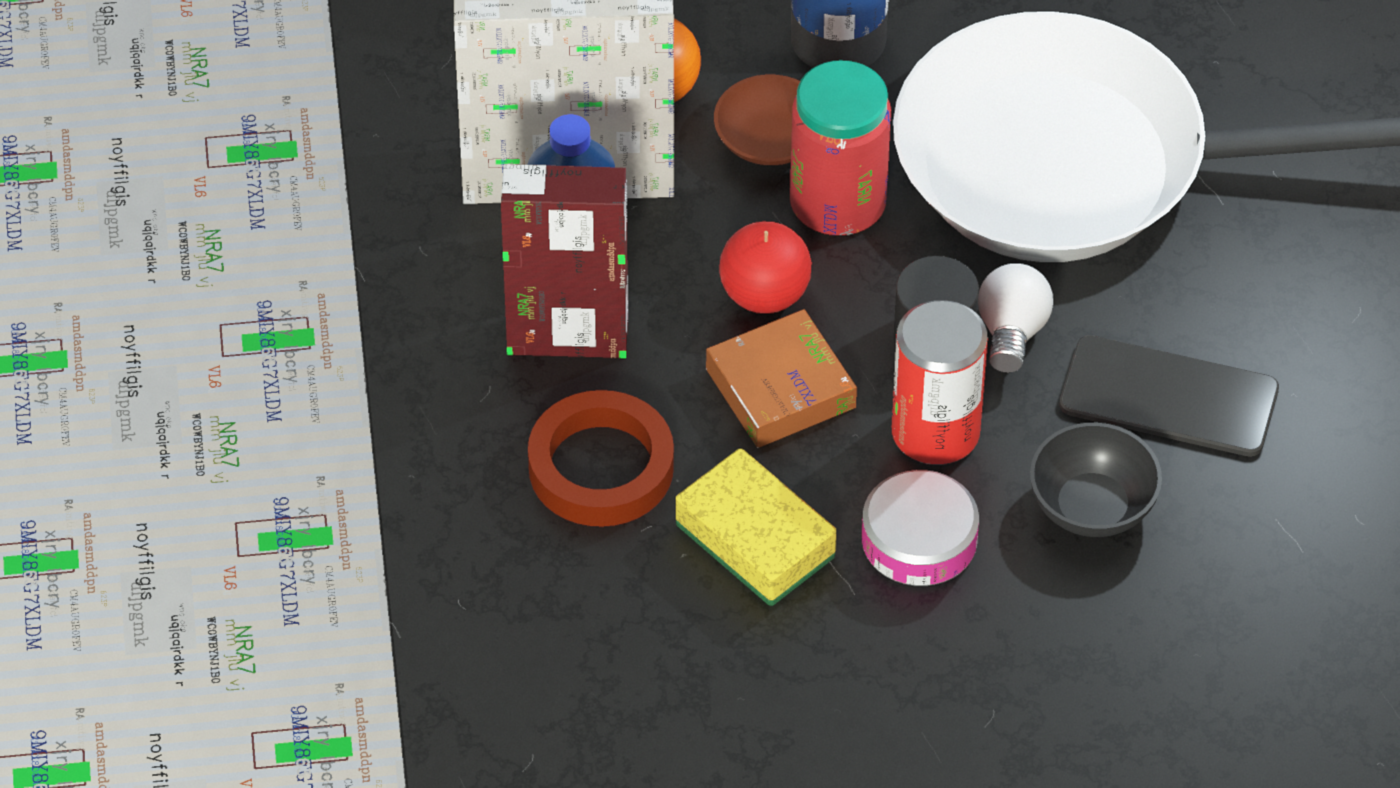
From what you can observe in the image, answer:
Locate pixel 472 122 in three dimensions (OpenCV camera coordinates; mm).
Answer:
(-173, -206, 3945)

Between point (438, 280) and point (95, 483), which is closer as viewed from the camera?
point (438, 280)

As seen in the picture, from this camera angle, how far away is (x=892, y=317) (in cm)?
395.6

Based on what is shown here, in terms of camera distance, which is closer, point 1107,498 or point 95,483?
point 1107,498

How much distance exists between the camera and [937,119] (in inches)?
160.19

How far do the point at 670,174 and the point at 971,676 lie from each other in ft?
1.64

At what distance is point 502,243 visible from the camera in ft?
13.12

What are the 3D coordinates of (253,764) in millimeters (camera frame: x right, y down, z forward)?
(-403, 334, 4695)

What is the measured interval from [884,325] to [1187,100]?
0.31m

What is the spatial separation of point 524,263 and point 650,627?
28.9 centimetres

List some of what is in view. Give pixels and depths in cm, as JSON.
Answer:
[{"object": "can", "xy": [920, 527], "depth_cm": 379.4}, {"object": "box", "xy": [565, 260], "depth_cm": 384.0}]

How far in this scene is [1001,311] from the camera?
3904mm

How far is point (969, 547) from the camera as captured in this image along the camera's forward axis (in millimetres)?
3794

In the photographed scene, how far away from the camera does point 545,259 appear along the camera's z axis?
3.84m

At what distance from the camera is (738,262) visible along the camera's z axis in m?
3.92

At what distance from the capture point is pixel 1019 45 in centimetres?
409.1

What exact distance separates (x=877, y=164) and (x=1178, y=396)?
289 mm

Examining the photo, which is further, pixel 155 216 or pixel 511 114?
pixel 155 216
